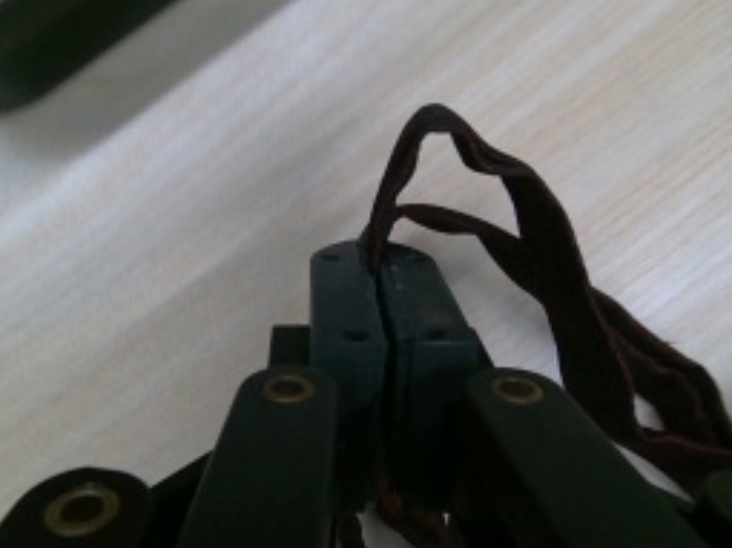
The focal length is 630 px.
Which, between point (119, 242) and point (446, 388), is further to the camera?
point (119, 242)

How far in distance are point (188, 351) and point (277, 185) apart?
3.8 centimetres

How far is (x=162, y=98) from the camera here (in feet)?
0.409

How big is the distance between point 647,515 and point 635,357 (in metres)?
0.065

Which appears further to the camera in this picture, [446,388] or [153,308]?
[153,308]

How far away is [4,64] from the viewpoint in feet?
0.340

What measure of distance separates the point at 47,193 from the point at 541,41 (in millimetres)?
106

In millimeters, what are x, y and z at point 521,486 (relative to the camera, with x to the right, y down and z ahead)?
(15, 21, 62)

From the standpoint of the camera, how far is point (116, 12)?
0.115 meters

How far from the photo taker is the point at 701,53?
138 mm

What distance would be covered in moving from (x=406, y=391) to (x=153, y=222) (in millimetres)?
67

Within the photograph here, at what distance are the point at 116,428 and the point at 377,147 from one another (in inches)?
3.03

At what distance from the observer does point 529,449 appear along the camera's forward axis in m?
0.066

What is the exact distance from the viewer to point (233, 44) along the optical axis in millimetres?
127

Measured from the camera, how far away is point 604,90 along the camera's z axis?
0.135m

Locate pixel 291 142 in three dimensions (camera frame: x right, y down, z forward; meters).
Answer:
(-0.015, -0.027, 0.127)

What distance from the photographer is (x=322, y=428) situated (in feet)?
0.224

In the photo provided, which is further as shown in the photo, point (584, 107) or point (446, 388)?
point (584, 107)

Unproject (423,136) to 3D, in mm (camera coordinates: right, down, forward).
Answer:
(11, -27, 125)

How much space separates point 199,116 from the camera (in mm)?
125

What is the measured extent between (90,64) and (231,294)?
2.14 inches
